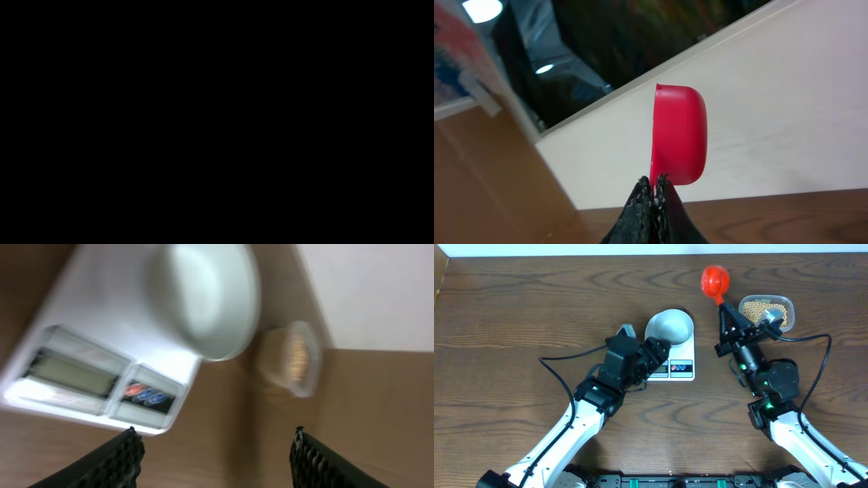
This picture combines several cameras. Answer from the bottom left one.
Should the TCP slide left or right to align with the bowl at x=204, y=298?
Left

What vertical offset, in the gripper frame, lies between the bowl at x=204, y=298 and the gripper's approach axis?
Up by 3.2 cm

What forward advance puts the fingertips level with the bowl at x=204, y=298?
Around 18.0 cm

